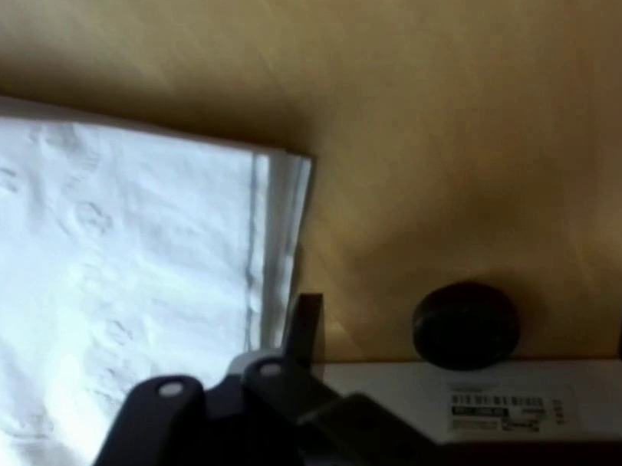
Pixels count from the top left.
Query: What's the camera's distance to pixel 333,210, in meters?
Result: It's 0.143 m away.
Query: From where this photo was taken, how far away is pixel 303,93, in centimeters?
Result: The camera is 12.4 cm from pixel 303,93.
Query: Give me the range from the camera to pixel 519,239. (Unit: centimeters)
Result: Around 14.0 cm.
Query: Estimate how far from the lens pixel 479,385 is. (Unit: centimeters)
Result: That's 16.4 cm.
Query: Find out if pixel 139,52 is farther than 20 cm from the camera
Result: No.
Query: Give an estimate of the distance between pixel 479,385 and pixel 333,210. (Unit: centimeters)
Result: Straight line: 7.2 cm.
